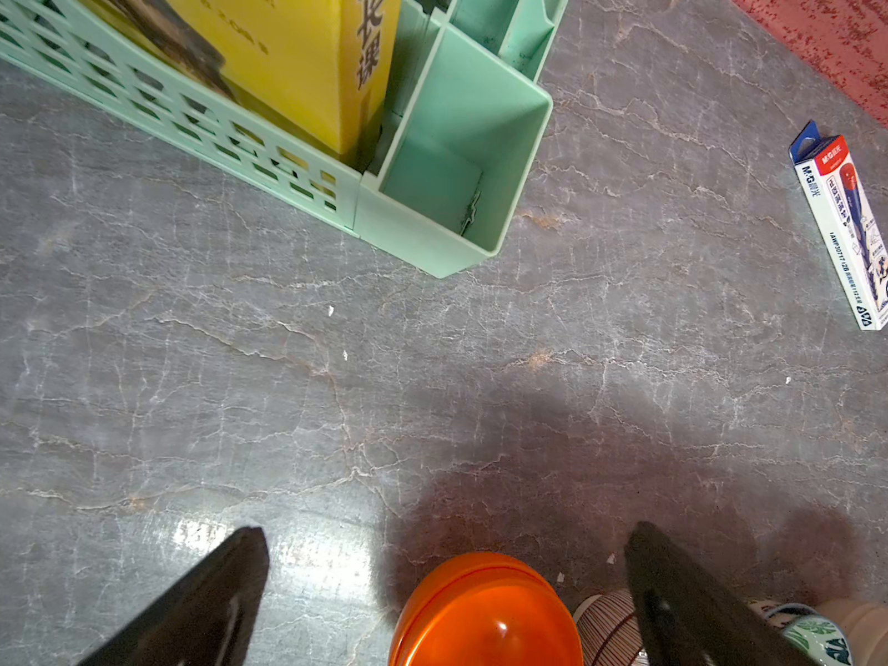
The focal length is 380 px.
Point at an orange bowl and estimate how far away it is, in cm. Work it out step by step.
Position in the image: (486, 611)
Endpoints: (403, 609), (567, 609)
Size in pixels = 567 - 403 = 164 px
Real size ≈ 9.5 cm
Distance = focal length * real size / size in pixels = 380 * 9.5 / 164 = 22.0 cm
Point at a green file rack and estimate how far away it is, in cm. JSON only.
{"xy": [452, 172], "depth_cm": 26.2}
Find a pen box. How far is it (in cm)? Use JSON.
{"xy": [849, 231], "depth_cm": 35.9}
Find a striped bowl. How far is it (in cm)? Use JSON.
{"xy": [604, 626], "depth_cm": 24.4}
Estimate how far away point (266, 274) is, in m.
0.234
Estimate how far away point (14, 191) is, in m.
0.200
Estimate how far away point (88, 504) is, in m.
0.209
